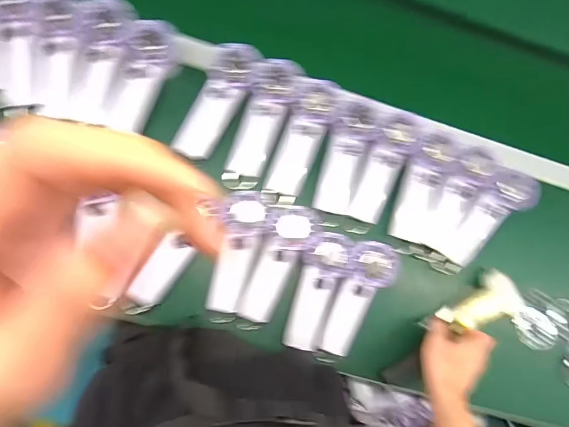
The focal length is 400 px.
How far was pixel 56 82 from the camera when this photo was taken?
58.4 cm

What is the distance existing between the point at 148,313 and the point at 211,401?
239mm

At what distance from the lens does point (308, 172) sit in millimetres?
620

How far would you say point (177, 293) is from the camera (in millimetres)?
579

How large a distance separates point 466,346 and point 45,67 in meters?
0.727

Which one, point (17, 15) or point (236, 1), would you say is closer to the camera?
point (17, 15)

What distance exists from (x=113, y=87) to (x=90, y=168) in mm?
553

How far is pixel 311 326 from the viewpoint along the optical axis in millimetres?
590

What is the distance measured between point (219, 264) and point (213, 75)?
0.280 metres

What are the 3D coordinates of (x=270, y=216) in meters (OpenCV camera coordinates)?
(-0.020, 0.004, 0.558)

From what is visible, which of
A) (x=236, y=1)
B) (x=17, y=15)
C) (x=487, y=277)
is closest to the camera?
(x=17, y=15)

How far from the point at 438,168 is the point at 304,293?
28.7cm

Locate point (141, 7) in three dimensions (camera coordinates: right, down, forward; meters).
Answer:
(-0.275, -0.396, 0.762)

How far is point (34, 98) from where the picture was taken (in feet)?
1.929

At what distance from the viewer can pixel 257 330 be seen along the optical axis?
23.06 inches

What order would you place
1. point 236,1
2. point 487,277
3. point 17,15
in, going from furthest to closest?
point 236,1
point 487,277
point 17,15

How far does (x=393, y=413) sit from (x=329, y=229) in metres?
0.562

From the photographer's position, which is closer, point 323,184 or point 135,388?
point 135,388

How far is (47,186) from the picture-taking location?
105 mm

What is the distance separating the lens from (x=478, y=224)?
0.634 m

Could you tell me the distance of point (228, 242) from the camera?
1.884 ft

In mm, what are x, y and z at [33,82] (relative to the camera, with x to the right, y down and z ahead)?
(-370, -193, 584)

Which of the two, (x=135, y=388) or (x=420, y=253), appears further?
(x=420, y=253)
